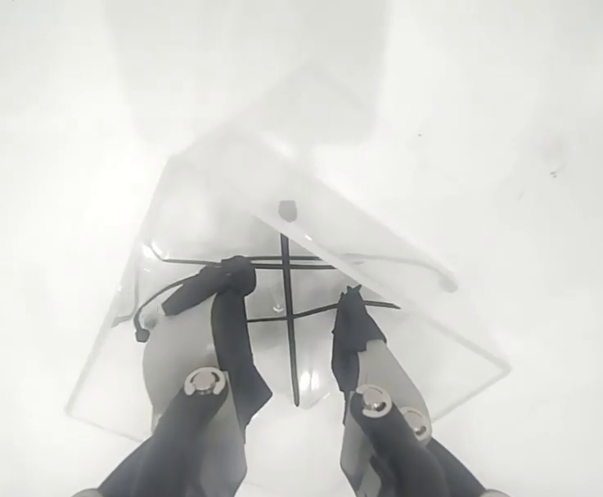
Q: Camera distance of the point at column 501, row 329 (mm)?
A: That's 136 mm.
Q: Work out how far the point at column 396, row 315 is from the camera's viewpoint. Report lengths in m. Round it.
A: The point at column 396, row 315 sits about 0.14 m away.
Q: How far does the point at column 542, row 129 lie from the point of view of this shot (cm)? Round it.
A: 11 cm, roughly.
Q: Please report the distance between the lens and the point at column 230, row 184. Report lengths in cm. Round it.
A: Roughly 12 cm from the viewpoint.
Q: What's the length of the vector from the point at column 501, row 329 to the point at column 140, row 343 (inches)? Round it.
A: Looks like 6 in.
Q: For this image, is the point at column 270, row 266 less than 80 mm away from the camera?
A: no
